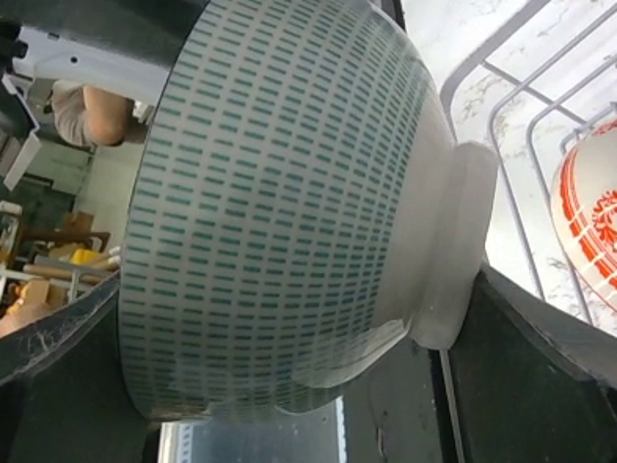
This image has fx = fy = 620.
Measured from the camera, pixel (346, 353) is 0.12 m away.
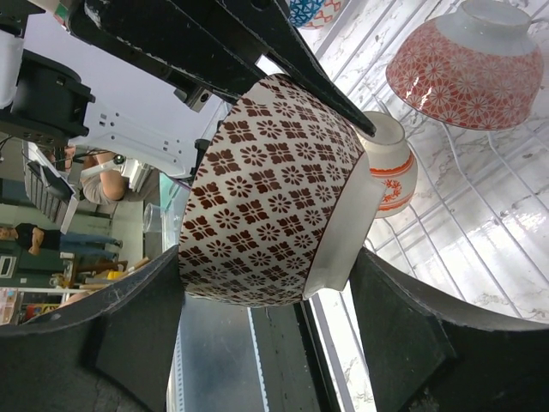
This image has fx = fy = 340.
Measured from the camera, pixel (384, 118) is 0.31 m away.
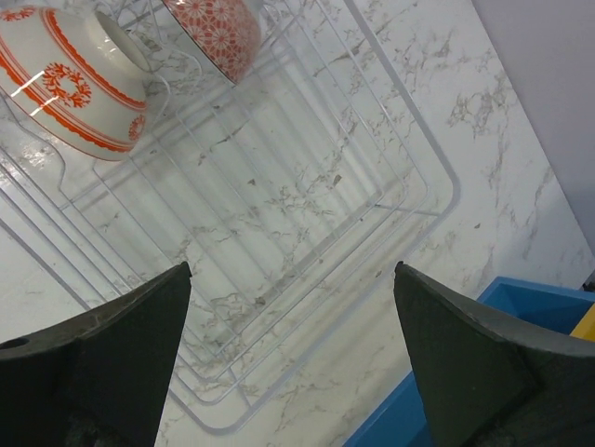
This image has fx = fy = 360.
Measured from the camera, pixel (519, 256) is 0.54 m away.
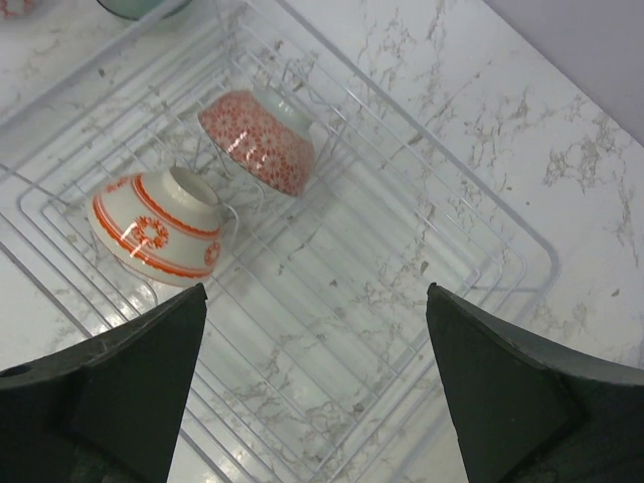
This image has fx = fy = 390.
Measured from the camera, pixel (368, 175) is 0.44 m away.
